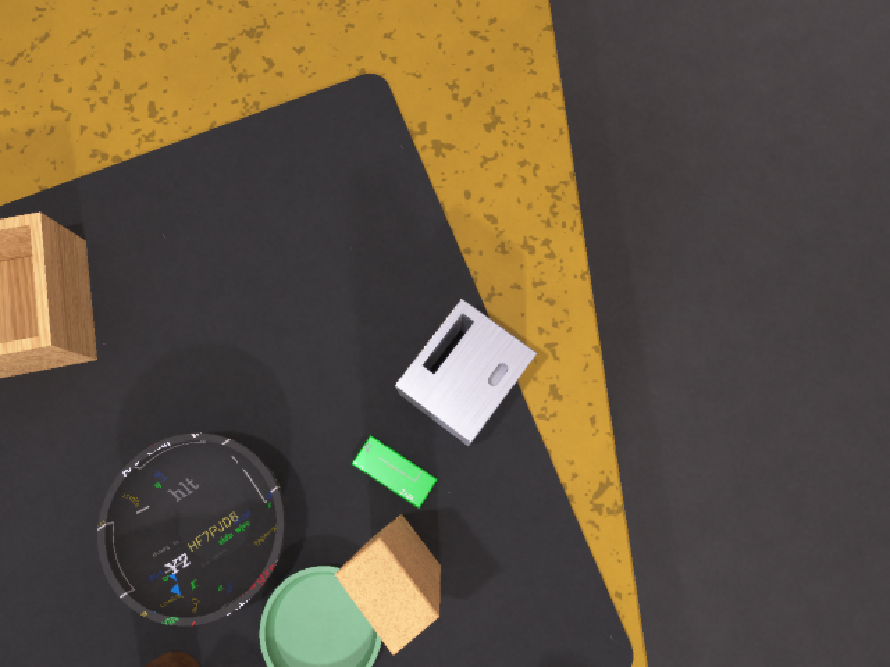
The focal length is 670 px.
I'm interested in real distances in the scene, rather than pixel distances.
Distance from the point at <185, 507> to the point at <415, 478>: 149 mm
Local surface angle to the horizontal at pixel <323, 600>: 0 degrees
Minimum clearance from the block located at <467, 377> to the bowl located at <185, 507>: 89 mm
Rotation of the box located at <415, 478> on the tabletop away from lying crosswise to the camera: 33 degrees
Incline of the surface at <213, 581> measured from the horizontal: 42 degrees
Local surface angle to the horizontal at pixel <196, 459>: 50 degrees
